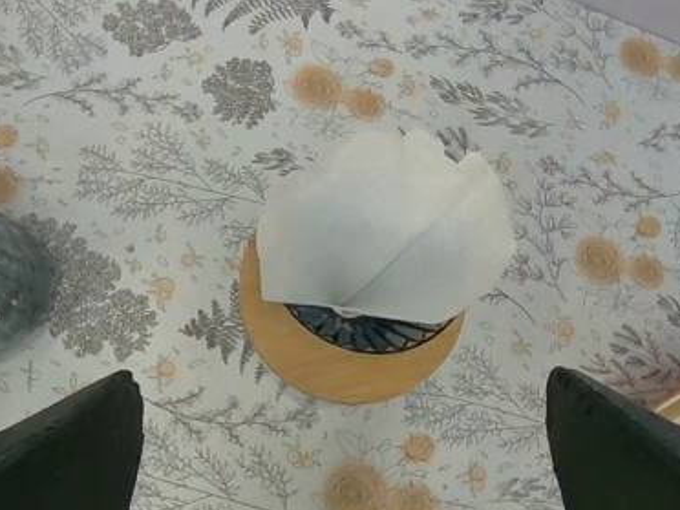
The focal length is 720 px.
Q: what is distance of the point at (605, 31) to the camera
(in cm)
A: It's 64.1 centimetres away.
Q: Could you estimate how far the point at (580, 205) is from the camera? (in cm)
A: It's about 57.7 centimetres away.
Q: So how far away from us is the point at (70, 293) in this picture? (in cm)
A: Its depth is about 49.7 centimetres.
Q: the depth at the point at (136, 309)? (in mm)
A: It's about 499 millimetres away.
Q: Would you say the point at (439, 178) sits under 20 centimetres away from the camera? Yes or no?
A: no
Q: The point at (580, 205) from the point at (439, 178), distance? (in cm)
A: Somewhere around 29.6 centimetres.
